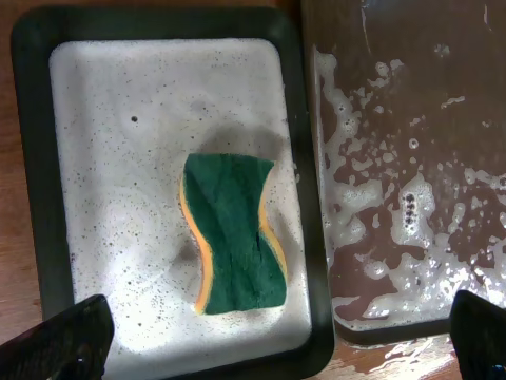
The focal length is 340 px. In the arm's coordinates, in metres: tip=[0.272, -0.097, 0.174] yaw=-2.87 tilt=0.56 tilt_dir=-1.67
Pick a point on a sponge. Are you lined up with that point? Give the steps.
Sponge: pixel (244, 285)
Where the gripper would land: (235, 250)
Gap right in the picture ≈ 0.007 m
Gap up in the picture ≈ -0.026 m
Picture right, in the arm's axes = (cos(yaw), sin(yaw)) = (cos(-2.87), sin(-2.87)) = (-0.963, -0.268)
Picture up, in the arm's axes = (-sin(yaw), cos(yaw)) = (0.268, -0.963)
Move = gap right × picture right + gap up × picture up = 0.007 × (-0.963, -0.268) + (-0.026) × (0.268, -0.963) = (-0.014, 0.023) m
Target = tip + move = (0.272, -0.097) + (-0.014, 0.023) = (0.258, -0.074) m
Distance to move = √((-0.014)² + 0.023²) = 0.027 m
Lined up (within 0.02 m)? 0.027 ≥ 0.02, so no
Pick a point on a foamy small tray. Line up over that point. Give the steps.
Foamy small tray: pixel (152, 84)
Where the gripper would land: (235, 250)
Gap right in the picture ≈ -0.066 m
Gap up in the picture ≈ 0.126 m
Picture right, in the arm's axes = (cos(yaw), sin(yaw)) = (cos(-2.87), sin(-2.87)) = (-0.963, -0.268)
Picture up, in the arm's axes = (-sin(yaw), cos(yaw)) = (0.268, -0.963)
Move = gap right × picture right + gap up × picture up = -0.066 × (-0.963, -0.268) + 0.126 × (0.268, -0.963) = (0.097, -0.104) m
Target = tip + move = (0.272, -0.097) + (0.097, -0.104) = (0.369, -0.201) m
Distance to move = √(0.097² + (-0.104)²) = 0.142 m
Lined up to begin with (within 0.02 m)? 0.142 ≥ 0.02, so no
